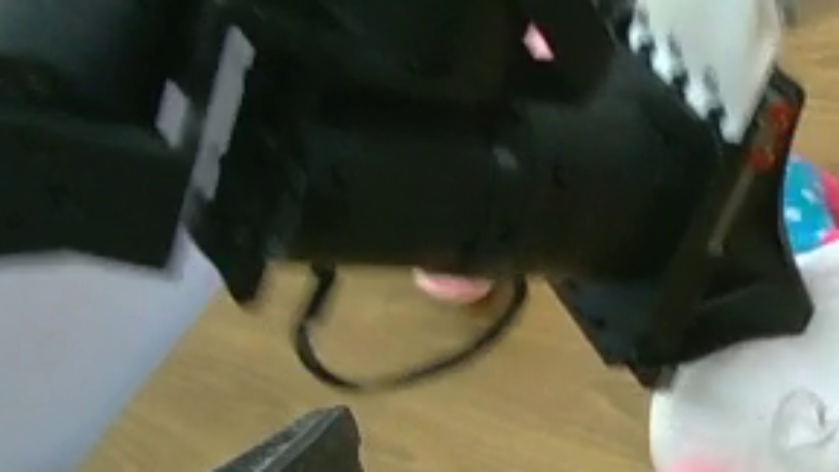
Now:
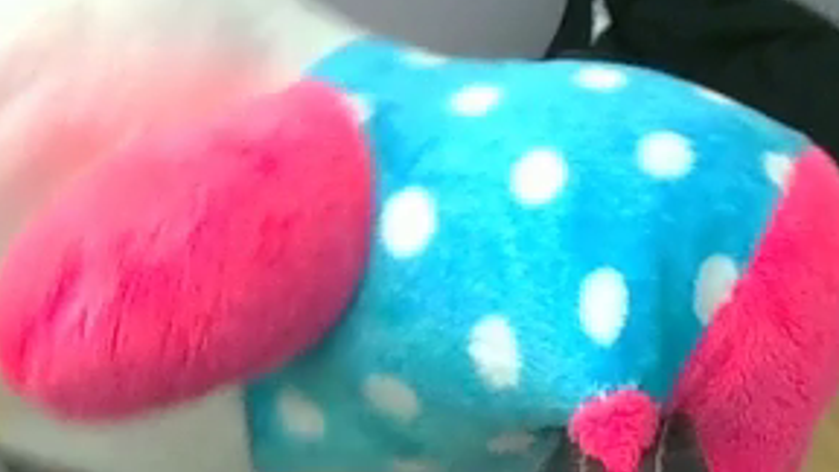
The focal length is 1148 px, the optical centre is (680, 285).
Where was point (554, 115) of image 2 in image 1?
out of view
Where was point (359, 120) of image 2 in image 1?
out of view
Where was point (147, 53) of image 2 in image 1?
out of view
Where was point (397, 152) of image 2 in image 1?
out of view
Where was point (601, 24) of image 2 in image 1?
out of view
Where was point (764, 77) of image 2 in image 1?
out of view
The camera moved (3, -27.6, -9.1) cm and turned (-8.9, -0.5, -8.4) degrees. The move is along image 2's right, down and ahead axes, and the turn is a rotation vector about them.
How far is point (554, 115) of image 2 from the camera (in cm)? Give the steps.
Match in image 1: out of view, so can't triangulate
Depth by eye ≈ 14.7 cm
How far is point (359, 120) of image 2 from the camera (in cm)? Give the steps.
Match in image 1: out of view, so can't triangulate
Depth by eye ≈ 14.7 cm
